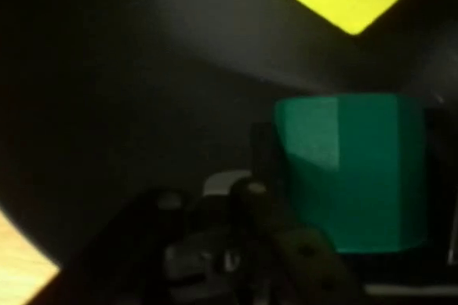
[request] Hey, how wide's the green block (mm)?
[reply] It measures about 32 mm.
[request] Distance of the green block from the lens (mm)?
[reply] Estimated at 132 mm.
